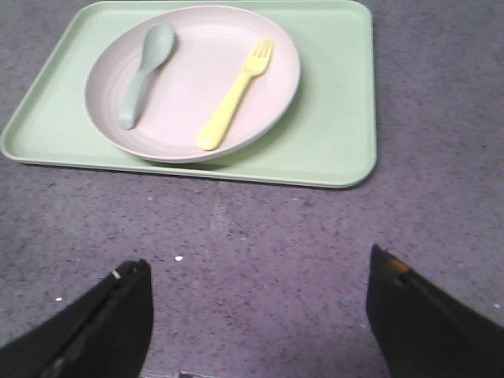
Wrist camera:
Suppose a toy car drives from the tray seen at (331, 118) straight to the photo's right side. Does it have to cross the middle of the photo? Answer: No
Would a gripper moving from the sage-green spoon seen at (142, 72) to the yellow fork seen at (235, 94) need to go leftward in the frame? Answer: No
If crop_x is updated from the yellow fork seen at (235, 94)'s center x to the sage-green spoon seen at (142, 72)'s center x, does the crop move toward the left or right? Answer: Left
